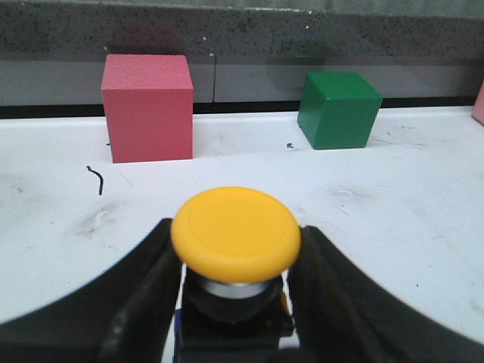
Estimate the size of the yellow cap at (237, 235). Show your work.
Physical size ≈ 3.6 cm
Endpoints: (172, 235), (299, 235)
Size in the image = 299 − 172 = 127 px
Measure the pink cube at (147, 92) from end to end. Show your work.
Physical size ≈ 8.2 cm
Endpoints: (147, 55), (147, 160)
Size in the image = 160 − 55 = 105 px
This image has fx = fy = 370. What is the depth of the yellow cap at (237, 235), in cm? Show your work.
Distance from the camera = focal length × physical size / size in the image = 370 × 3.6 / 127 = 10.5 cm
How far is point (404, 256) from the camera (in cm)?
22.9
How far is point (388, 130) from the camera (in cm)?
35.4
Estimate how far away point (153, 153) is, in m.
0.278
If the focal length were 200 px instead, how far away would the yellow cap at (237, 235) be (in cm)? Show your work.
Distance from the camera = focal length × physical size / size in the image = 200 × 3.6 / 127 = 5.7 cm
